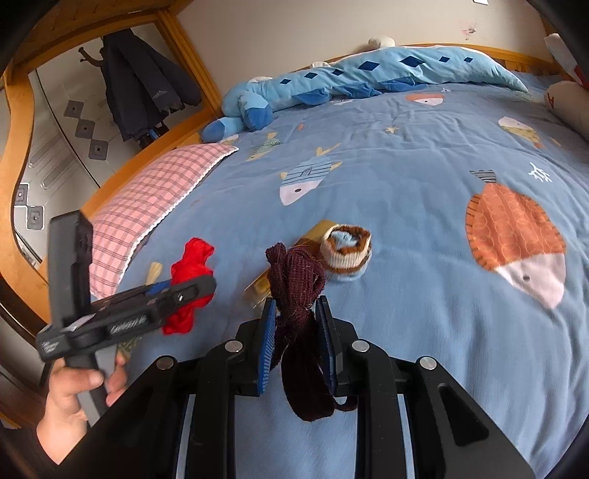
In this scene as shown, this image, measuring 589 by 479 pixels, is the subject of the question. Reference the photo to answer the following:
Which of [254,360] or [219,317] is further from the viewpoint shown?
[219,317]

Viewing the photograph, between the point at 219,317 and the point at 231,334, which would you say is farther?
the point at 219,317

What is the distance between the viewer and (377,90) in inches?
26.34

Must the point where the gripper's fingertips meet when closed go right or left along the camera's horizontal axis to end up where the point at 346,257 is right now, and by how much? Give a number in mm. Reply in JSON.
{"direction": "right", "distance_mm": 42}

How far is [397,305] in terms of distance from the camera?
16.8cm

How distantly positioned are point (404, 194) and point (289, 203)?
0.565ft

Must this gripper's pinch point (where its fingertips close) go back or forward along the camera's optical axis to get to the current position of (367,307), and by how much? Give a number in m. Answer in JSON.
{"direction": "forward", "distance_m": 0.049}

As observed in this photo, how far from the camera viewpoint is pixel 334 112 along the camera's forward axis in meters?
0.660

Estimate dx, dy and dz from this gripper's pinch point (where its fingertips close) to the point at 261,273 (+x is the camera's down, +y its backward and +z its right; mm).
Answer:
(-6, -134, -39)

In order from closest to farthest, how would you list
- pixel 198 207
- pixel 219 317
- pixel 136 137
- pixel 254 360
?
pixel 254 360 → pixel 219 317 → pixel 198 207 → pixel 136 137

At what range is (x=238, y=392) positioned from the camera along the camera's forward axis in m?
0.065

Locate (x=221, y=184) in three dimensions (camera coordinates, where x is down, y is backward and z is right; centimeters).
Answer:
(-16.3, -55.1, -18.6)

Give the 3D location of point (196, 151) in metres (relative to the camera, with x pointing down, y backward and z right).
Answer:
(-0.319, -0.655, -0.323)

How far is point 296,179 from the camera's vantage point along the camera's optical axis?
397mm

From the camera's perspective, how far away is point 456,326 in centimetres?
13.1

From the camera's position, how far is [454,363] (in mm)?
114

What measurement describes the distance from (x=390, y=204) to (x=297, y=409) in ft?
0.807

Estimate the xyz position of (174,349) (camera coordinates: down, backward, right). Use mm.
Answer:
(124, -229, -146)

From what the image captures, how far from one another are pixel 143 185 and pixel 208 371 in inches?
27.15

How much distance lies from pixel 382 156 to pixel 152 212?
54.5 centimetres

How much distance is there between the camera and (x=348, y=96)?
73.3cm

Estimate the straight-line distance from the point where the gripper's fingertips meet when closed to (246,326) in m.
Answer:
0.041

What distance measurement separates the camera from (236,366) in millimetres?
71

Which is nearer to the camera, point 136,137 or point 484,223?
point 484,223

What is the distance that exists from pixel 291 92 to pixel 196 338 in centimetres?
97.2

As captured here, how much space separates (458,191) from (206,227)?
417mm

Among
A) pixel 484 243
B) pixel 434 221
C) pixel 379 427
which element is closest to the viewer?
pixel 379 427
